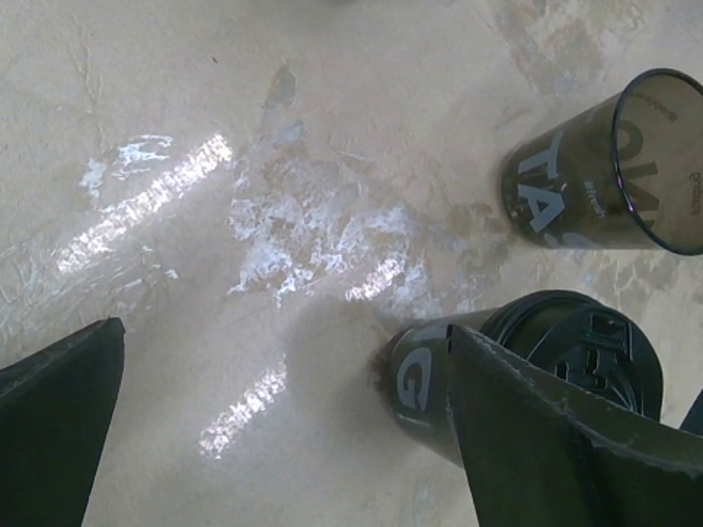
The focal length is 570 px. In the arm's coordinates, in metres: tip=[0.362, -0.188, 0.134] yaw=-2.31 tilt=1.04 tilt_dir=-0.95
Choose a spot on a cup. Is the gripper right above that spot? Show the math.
Cup: pixel (639, 172)
Spot straight below the gripper: (202, 335)
Error right in the picture ≈ 0.236 m
Error up in the picture ≈ 0.091 m
Picture right, in the arm's axes = (cos(yaw), sin(yaw)) = (cos(-2.31), sin(-2.31)) = (-0.674, -0.739)
Picture up, in the arm's axes = (-sin(yaw), cos(yaw)) = (0.739, -0.674)
Move = error right × picture right + error up × picture up = 0.236 × (-0.674, -0.739) + 0.091 × (0.739, -0.674) = (-0.092, -0.236) m
New position = tip + move = (0.362, -0.188) + (-0.092, -0.236) = (0.270, -0.424) m
Distance to move = √((-0.092)² + (-0.236)²) = 0.253 m
Lined up (within 0.02 m)? 0.253 ≥ 0.02, so no
